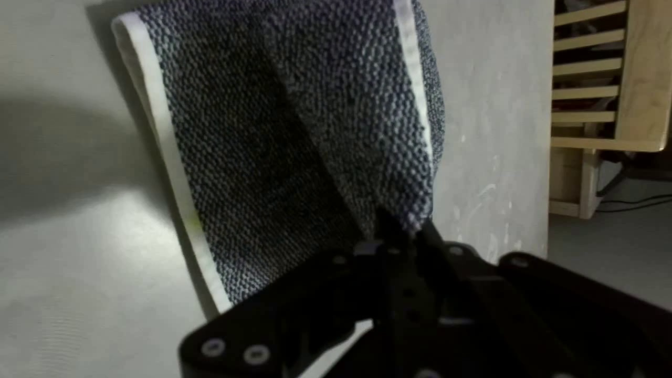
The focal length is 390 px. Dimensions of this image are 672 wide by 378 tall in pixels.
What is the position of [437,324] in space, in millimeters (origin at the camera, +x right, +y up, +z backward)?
(23, -30, -88)

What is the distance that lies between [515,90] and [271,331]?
571 millimetres

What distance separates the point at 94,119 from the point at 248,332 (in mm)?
137

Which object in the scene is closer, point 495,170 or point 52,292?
point 52,292

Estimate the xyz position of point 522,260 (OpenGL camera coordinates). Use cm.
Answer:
(5.8, -2.2, -12.1)

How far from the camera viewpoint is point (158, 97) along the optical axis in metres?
0.180

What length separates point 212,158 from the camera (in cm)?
20.6

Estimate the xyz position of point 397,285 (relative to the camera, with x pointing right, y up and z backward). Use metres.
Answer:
(0.016, -0.025, -0.100)

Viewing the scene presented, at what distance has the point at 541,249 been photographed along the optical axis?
2.500 feet

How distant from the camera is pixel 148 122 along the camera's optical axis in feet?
0.621

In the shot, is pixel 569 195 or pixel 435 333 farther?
pixel 569 195

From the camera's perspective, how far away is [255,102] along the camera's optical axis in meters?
0.222

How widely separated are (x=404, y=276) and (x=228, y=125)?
14.4cm

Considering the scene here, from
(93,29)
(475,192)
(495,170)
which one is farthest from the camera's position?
(495,170)

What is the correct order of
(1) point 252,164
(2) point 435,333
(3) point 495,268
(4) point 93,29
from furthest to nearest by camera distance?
(1) point 252,164, (4) point 93,29, (3) point 495,268, (2) point 435,333

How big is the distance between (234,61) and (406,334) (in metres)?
0.178

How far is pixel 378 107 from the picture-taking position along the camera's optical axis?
0.147 m

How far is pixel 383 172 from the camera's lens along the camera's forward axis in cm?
15.2

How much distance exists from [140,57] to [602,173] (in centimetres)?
139.2

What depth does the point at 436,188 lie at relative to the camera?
1.362ft

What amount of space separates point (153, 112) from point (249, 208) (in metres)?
0.075

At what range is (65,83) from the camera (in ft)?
0.534

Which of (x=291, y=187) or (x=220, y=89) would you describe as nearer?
(x=220, y=89)
